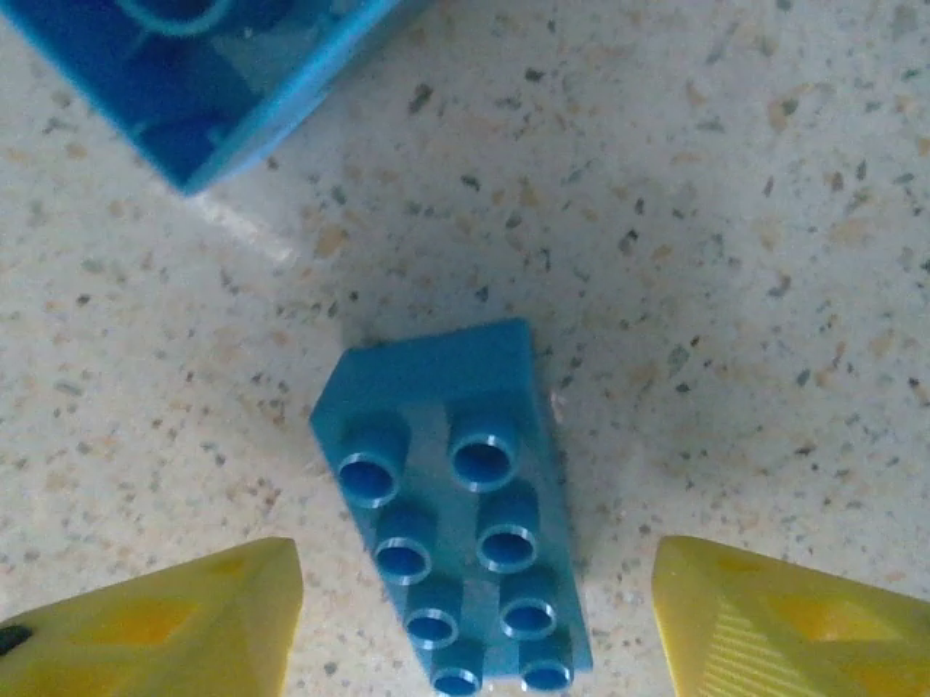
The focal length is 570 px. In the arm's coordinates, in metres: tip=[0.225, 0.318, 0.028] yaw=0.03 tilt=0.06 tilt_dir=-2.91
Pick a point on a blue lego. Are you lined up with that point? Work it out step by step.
Blue lego: pixel (430, 427)
Where the gripper would land: (475, 565)
Gap right in the image: about -0.005 m
Gap up in the image: about 0.028 m
Image right, in the arm's axes = (cos(yaw), sin(yaw)) = (cos(0.03), sin(0.03)) = (1.000, 0.030)
Image up, in the arm's axes = (-sin(yaw), cos(yaw)) = (-0.030, 1.000)
Move = gap right * image right + gap up * image up = -0.005 * (1.000, 0.030) + 0.028 * (-0.030, 1.000) = (-0.006, 0.028) m
New position = tip + move = (0.225, 0.318) + (-0.006, 0.028) = (0.219, 0.346) m
Distance to move = sqrt((-0.006)^2 + 0.028^2) = 0.029 m
Lined up (within 0.02 m)? 0.029 >= 0.02, so no
